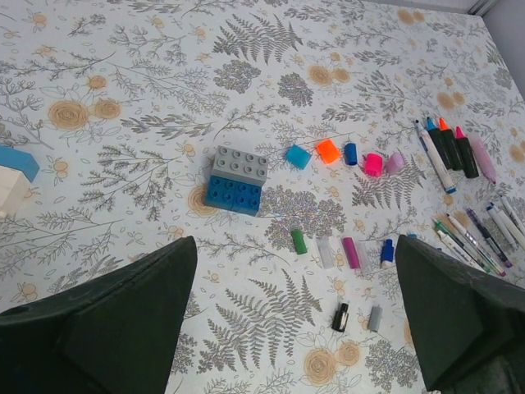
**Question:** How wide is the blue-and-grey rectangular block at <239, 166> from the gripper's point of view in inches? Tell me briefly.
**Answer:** My estimate is 1.4 inches.

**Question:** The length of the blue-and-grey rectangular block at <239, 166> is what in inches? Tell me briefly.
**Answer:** It's 2.5 inches long.

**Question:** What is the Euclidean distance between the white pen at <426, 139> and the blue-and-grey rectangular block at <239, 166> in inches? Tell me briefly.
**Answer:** 13.4 inches

